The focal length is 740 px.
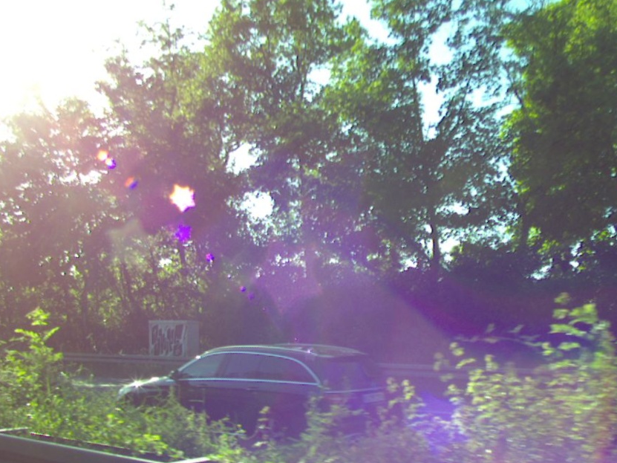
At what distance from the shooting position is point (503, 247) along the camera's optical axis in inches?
973

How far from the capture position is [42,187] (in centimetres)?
3336

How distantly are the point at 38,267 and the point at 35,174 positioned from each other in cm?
401

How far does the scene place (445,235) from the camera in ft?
73.4

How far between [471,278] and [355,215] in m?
4.01

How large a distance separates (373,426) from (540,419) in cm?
461

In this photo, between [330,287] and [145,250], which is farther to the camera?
[145,250]

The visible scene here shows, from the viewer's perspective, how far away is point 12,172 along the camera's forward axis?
1261 inches

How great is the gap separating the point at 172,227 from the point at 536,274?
1212 centimetres

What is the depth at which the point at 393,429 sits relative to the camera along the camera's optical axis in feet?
27.9

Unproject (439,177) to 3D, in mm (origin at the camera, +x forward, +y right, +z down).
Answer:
(19996, 3450, -1330)

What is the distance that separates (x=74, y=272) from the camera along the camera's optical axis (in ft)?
107

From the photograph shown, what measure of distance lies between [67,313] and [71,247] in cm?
891

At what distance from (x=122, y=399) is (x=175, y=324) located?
20171 millimetres

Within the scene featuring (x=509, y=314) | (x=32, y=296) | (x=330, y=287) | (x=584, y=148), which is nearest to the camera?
(x=584, y=148)

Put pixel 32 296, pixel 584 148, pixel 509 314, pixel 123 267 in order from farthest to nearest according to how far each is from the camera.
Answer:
1. pixel 32 296
2. pixel 123 267
3. pixel 509 314
4. pixel 584 148

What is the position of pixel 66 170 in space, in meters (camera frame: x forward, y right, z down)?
(34.37, -11.27, -2.74)

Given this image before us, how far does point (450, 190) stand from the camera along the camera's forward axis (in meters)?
19.3

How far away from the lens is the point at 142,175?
28092 millimetres

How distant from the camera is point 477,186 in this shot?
19.0m

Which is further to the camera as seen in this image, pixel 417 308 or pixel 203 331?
pixel 203 331

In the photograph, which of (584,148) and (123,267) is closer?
(584,148)

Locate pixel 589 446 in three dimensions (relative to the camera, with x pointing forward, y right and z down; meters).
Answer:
(10.65, 4.05, 3.02)
